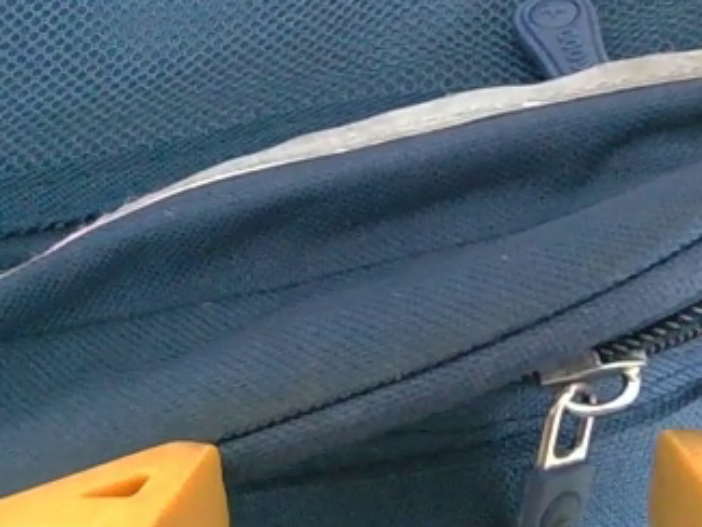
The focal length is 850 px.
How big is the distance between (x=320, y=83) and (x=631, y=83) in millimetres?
45

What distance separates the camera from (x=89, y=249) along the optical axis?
0.365 feet

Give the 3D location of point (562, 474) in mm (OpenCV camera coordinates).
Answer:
(28, 28, 114)

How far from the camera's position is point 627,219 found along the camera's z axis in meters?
0.094

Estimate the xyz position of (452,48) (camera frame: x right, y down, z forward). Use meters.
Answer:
(0.016, -0.033, 0.126)

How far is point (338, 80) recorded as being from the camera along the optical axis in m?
0.126

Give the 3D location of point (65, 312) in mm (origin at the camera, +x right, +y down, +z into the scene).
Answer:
(-37, 6, 115)

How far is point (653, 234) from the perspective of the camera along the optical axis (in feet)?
0.301

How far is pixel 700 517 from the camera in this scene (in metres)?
0.078

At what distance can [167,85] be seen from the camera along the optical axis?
12.2 centimetres

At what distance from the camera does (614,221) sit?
0.311 feet

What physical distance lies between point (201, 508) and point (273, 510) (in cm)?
2.7

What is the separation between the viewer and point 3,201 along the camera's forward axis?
0.390ft

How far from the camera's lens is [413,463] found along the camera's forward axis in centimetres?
11.8

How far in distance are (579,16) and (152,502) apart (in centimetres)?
8.9

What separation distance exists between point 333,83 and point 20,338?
5.5 cm

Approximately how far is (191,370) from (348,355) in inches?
0.75

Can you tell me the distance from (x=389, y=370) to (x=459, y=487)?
1.34 inches
